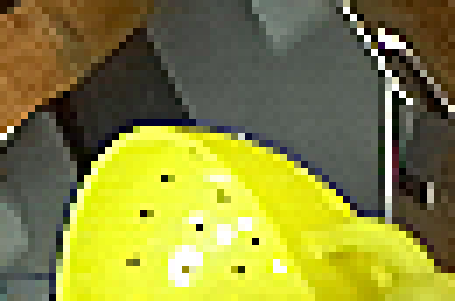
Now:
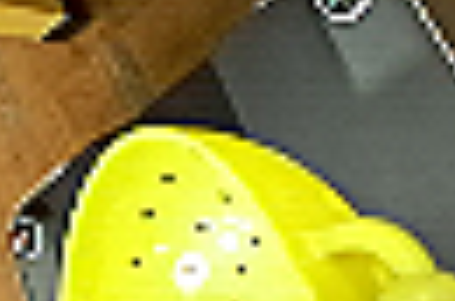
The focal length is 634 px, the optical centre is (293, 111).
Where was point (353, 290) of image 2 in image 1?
moved
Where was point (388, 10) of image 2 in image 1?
out of view
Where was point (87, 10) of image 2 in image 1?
out of view
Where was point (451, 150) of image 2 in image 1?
[352, 96]
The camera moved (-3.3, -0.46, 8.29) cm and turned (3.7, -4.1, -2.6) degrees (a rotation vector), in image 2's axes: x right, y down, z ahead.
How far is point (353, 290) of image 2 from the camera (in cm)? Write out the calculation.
Same point in image 1: it moved, so can't triangulate
Depth by eye ≈ 13.9 cm
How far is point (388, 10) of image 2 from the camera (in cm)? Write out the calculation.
Same point in image 1: out of view, so can't triangulate
Depth by eye ≈ 59.3 cm
